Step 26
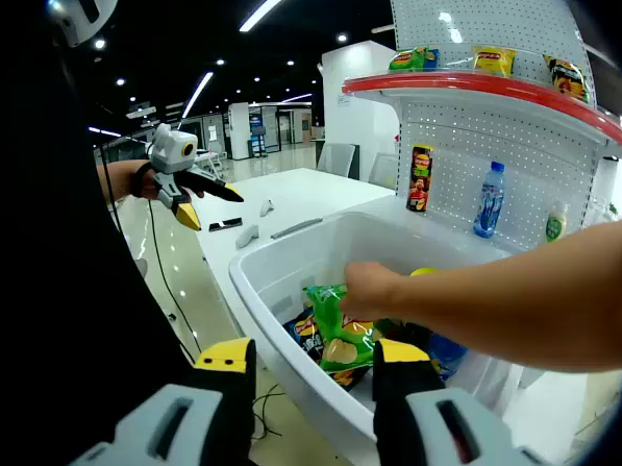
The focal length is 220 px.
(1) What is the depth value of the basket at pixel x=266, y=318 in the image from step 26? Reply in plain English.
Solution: It's about 0.23 metres away.
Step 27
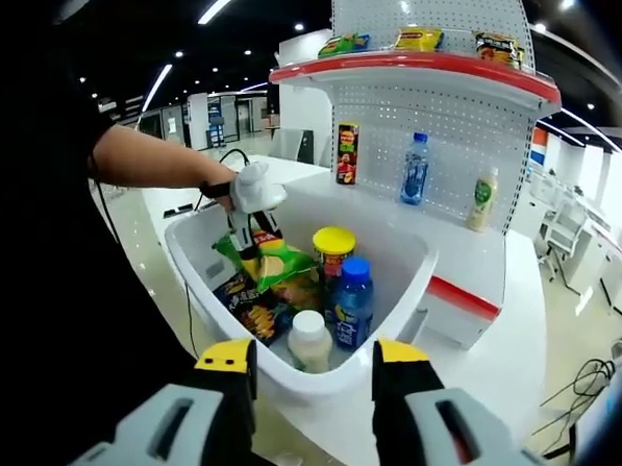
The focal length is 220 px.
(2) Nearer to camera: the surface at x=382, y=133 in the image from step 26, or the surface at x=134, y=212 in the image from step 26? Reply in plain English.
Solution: It looks like the surface at x=382, y=133 in the image from step 26 is nearer.
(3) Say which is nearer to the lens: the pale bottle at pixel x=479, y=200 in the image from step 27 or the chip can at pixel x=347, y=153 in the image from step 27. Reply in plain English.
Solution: That would be the pale bottle.
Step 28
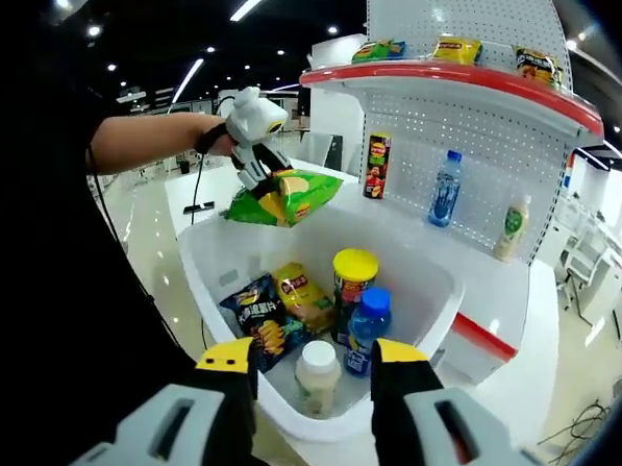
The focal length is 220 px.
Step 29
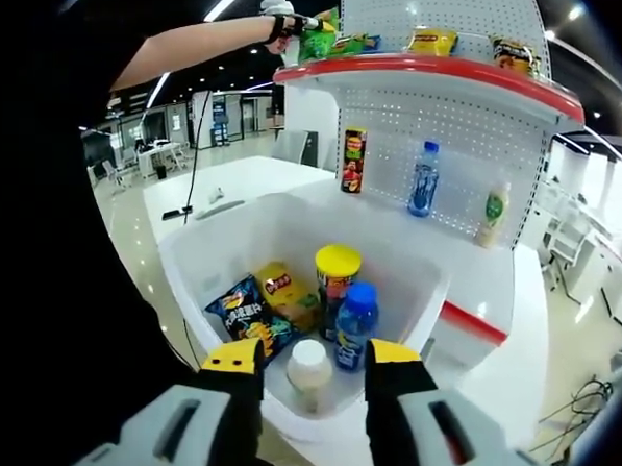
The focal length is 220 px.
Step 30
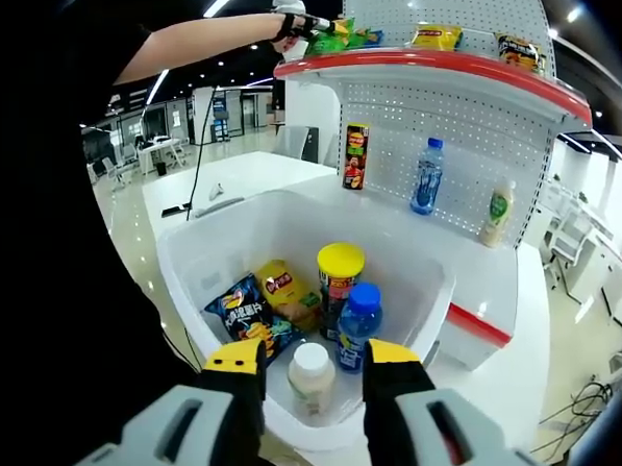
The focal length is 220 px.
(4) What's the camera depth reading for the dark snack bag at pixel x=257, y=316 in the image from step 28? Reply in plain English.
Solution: 0.40 metres.
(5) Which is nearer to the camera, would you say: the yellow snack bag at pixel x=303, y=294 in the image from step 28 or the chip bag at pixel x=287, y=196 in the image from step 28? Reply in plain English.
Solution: The chip bag, I think.
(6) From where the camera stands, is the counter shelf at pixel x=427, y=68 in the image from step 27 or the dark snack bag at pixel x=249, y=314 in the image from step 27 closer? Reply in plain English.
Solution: The counter shelf is nearer.
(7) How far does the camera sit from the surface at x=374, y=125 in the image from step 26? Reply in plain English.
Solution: I'd estimate 2.66 metres.
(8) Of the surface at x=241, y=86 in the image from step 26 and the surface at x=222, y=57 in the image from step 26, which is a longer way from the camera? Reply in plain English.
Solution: Farther: the surface at x=241, y=86 in the image from step 26
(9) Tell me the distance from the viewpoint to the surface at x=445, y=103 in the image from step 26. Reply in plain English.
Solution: The camera is 0.51 metres from the surface at x=445, y=103 in the image from step 26.
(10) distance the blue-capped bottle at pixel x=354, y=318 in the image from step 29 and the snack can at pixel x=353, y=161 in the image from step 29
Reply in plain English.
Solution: ~0.49 metres
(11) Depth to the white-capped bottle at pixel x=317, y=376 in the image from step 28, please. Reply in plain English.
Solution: Estimated at 0.22 metres.
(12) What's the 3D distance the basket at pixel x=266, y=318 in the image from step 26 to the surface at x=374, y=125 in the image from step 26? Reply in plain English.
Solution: About 3.03 metres.
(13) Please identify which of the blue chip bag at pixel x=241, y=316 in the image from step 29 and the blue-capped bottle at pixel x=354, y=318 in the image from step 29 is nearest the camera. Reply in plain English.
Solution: It's the blue-capped bottle.
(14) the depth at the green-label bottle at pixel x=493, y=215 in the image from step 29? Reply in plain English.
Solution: Around 0.39 metres.
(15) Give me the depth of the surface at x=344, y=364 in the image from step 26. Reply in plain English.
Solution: Roughly 0.29 metres.
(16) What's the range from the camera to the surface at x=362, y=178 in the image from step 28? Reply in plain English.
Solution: Approximately 0.83 metres.
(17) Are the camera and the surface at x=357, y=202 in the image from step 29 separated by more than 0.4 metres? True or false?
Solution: true
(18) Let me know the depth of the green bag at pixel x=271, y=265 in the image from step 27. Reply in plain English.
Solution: 0.35 metres from the camera.
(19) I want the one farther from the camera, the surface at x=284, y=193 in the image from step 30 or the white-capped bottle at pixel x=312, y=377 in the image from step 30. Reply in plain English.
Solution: The surface at x=284, y=193 in the image from step 30 is farther.
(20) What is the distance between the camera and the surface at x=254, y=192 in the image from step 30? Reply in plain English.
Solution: Estimated at 1.09 metres.
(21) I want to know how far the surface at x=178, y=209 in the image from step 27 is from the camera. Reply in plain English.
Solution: Close to 1.00 metres.
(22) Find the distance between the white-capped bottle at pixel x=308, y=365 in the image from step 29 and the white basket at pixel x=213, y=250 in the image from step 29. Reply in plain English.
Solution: I get 0.31 metres.
